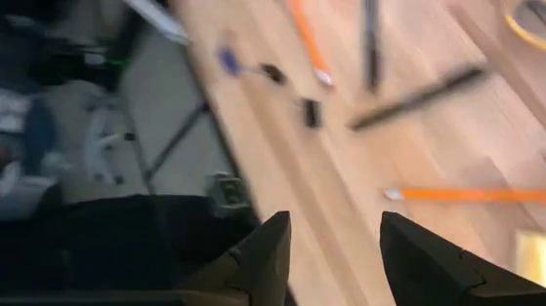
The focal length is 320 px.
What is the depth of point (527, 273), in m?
0.252
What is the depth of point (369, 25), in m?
0.334
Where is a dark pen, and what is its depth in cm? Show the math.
Position in the image: (465, 77)
Edge pixels: (352, 129), (484, 68)
Size in the image = sqrt((484 - 352)^2 + (129 - 68)^2) = 145 px
True size ≈ 13.6 cm
Depth = focal length * true size / size in the image = 320 * 13.6 / 145 = 30.0 cm
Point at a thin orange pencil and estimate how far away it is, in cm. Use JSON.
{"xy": [319, 67], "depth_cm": 37.5}
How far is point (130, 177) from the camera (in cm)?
245.3
